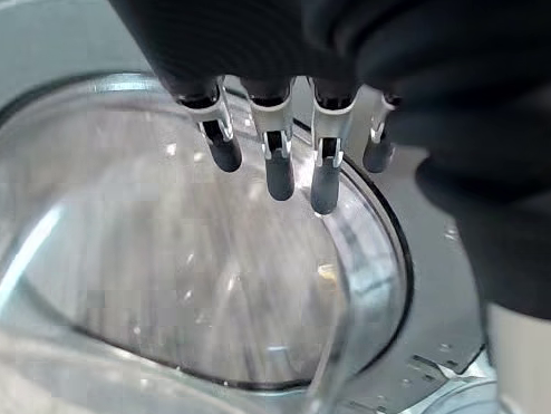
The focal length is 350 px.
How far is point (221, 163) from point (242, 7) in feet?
0.35

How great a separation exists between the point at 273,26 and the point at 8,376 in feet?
1.12

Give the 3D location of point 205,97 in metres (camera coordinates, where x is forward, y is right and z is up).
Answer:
(0.112, -0.021, 0.034)

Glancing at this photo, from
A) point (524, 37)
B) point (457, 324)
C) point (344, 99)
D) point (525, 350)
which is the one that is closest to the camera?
point (524, 37)

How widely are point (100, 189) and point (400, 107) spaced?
9.41 inches

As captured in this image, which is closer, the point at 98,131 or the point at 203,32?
the point at 203,32

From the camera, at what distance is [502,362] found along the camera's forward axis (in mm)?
73

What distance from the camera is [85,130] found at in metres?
0.23

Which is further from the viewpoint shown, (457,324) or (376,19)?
(457,324)

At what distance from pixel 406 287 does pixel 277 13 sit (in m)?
0.23

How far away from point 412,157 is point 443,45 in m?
0.16

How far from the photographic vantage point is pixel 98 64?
8.11 inches

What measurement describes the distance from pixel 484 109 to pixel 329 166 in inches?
4.55

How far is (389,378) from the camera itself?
0.30 metres

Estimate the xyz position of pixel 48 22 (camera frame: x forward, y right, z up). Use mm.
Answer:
(192, -115, 94)

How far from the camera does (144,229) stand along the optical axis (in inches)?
10.25

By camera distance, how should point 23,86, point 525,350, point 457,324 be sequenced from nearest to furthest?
point 525,350 < point 23,86 < point 457,324

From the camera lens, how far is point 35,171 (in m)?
0.25

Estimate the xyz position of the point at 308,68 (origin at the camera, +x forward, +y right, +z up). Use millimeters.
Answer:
(84, 8, 33)

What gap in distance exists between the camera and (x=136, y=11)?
0.07 meters

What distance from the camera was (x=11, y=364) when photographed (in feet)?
0.94

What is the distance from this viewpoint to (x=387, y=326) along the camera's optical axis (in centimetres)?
26.6

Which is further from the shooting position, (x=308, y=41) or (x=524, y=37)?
(x=308, y=41)
